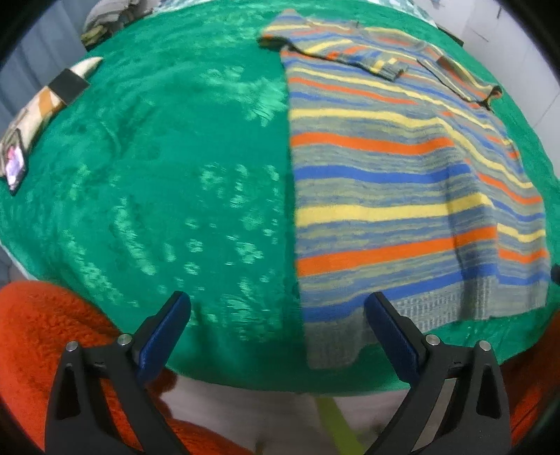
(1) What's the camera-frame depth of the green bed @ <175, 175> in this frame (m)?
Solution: approx. 0.133 meters
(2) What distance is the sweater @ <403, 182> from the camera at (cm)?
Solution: approx. 12.3 centimeters
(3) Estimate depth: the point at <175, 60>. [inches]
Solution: approx. 7.9 inches
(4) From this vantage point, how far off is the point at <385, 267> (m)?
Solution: approx. 0.108 meters
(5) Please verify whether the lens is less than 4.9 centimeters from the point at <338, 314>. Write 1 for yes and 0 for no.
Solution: 0
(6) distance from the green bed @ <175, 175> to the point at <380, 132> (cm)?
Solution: approx. 15.2 centimeters
